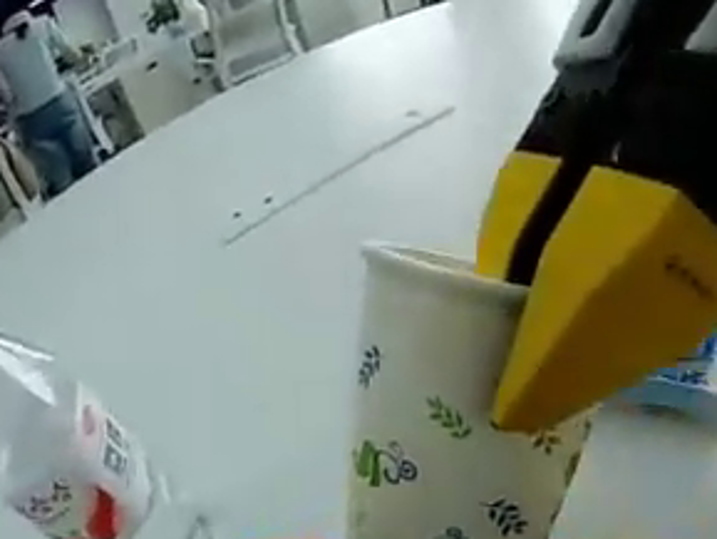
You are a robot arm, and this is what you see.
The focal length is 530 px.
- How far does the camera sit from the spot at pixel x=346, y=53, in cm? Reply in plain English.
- The distance between the lens and the spot at pixel x=346, y=53 is 95.6 cm.
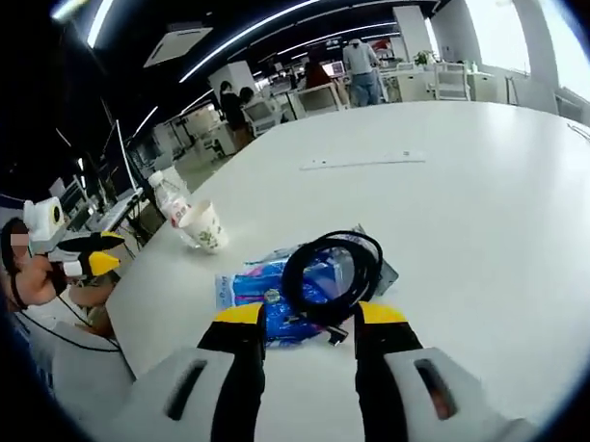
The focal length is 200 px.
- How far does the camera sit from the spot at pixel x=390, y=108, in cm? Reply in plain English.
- The distance between the lens and the spot at pixel x=390, y=108 is 68.5 cm.
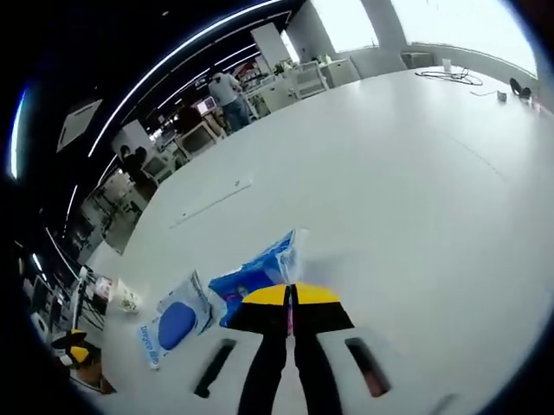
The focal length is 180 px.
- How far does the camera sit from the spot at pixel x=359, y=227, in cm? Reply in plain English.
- The distance between the lens and the spot at pixel x=359, y=227 is 22.7 cm.
